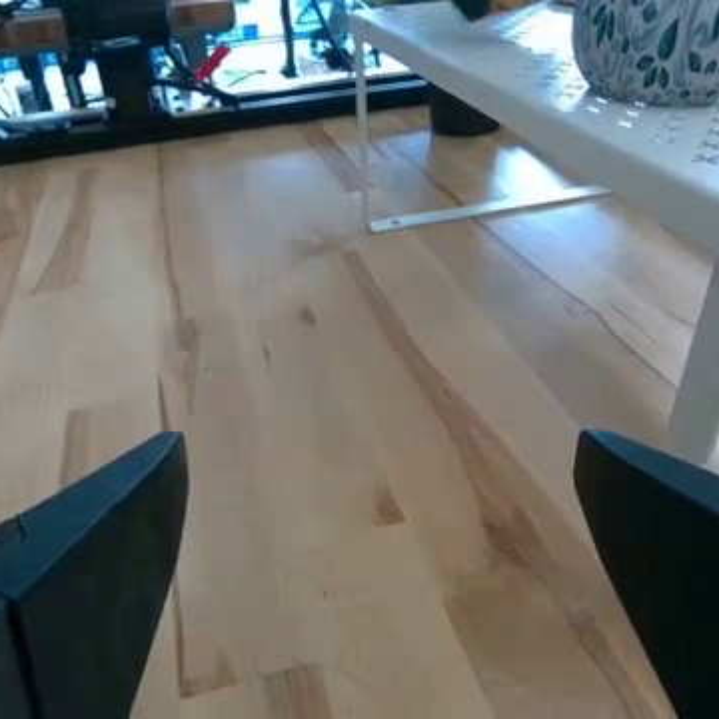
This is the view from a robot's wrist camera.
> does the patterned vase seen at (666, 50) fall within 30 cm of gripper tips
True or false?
True
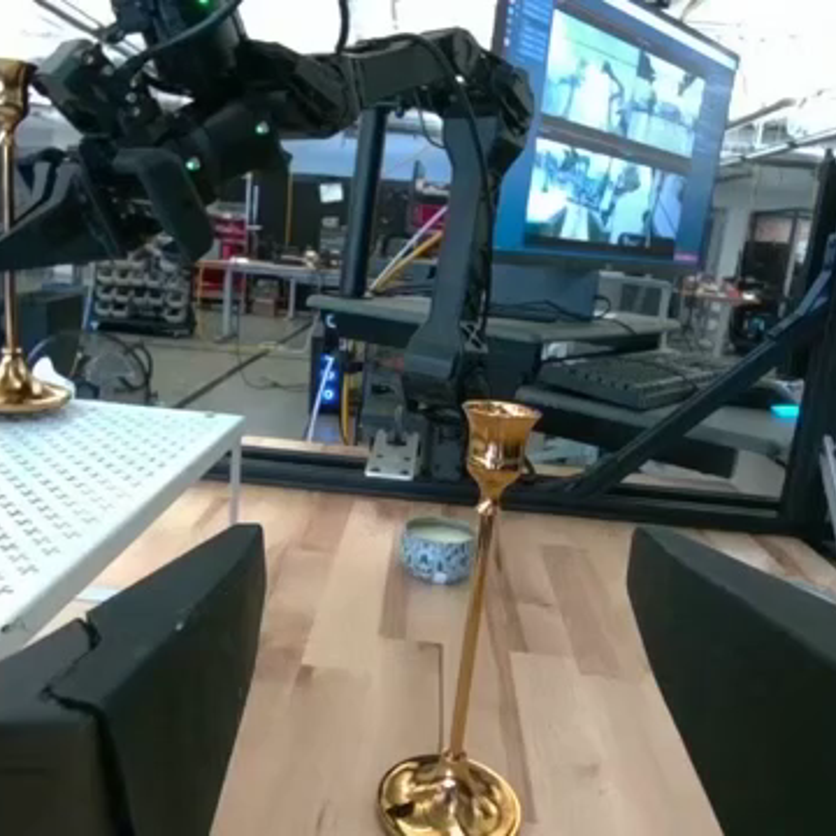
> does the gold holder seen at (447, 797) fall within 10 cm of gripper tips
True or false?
False
